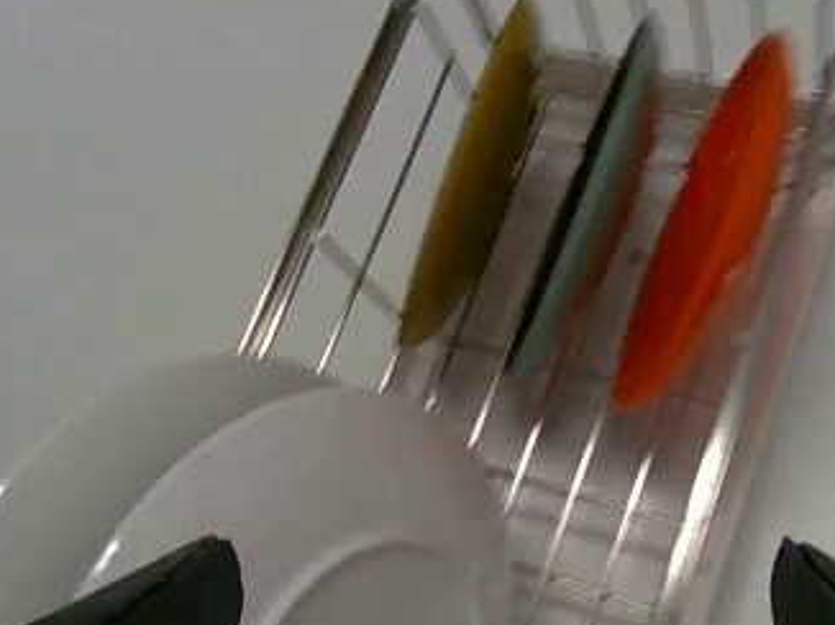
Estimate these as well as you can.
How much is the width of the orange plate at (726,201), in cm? 3.1
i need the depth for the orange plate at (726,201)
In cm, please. 31.3
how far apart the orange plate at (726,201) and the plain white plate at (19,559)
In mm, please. 234
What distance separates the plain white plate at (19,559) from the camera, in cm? 28.1
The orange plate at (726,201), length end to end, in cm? 12.7
